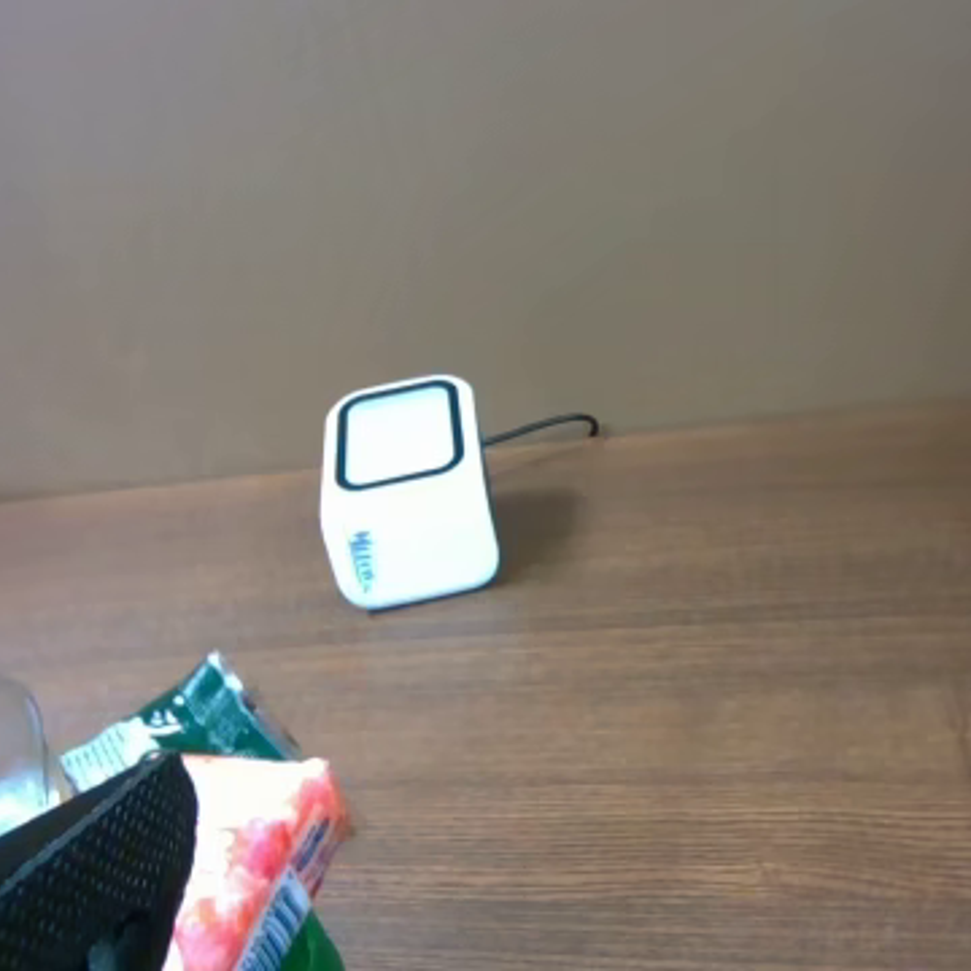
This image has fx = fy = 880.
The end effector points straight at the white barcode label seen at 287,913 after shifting 7.3 cm left and 9.6 cm down.
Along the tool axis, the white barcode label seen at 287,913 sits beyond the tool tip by 6.3 cm.
